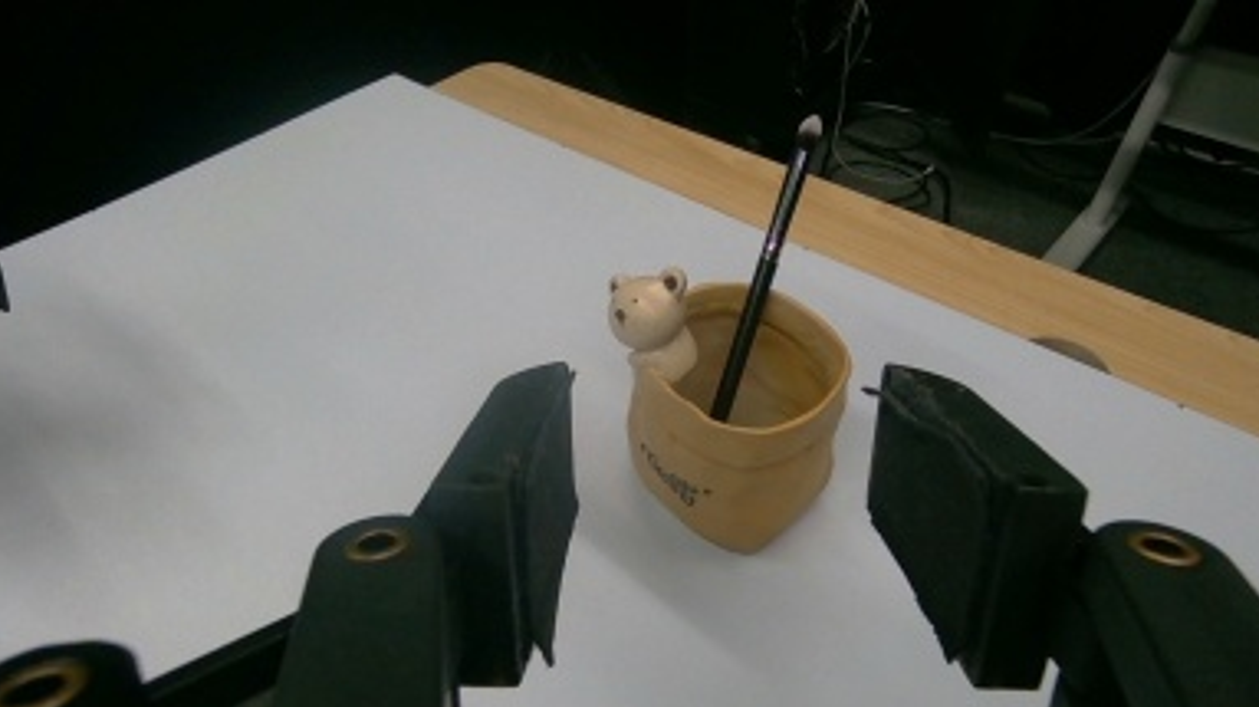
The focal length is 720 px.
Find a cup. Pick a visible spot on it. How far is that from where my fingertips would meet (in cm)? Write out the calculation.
Where the fingertips would meet: pixel (719, 436), depth ≈ 11.2 cm
Cup: pixel (734, 471), depth ≈ 24.3 cm
Forward = object depth - fingertip depth = 24.3 - 11.2 = 13.1 cm
Right of the fingertips ≈ 1.6 cm
Down from the fingertips ≈ 2.0 cm
Distance = √(forward² + right² + down²) = √(13.1² + 1.6² + 2.0²) = 13.3 cm
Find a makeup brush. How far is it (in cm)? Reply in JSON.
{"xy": [810, 129], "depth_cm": 25.3}
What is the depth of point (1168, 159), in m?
1.74
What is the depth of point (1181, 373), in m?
0.37
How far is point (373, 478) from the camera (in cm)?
31.9
